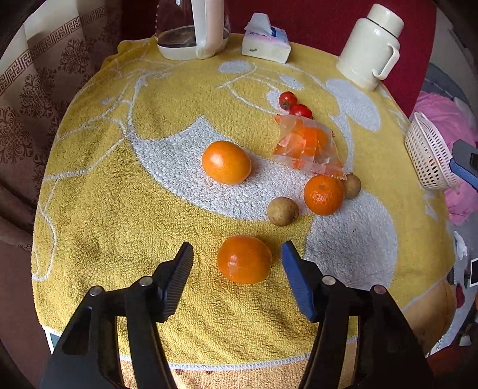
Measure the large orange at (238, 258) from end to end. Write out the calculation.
Actual size: about 4.0 cm
Edge pixels: (217, 255), (271, 264)
Apparent size = sqrt((271 - 217)^2 + (264 - 255)^2) = 55 px
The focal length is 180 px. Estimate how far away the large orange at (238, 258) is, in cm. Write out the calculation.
Depth = focal length * actual size / apparent size = 180 * 4.0 / 55 = 13.1 cm
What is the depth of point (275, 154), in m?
0.154
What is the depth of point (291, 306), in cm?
13.3
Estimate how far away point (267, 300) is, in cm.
13.4
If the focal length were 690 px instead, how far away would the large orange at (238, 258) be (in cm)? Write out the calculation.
Depth = focal length * actual size / apparent size = 690 * 4.0 / 55 = 50.2 cm
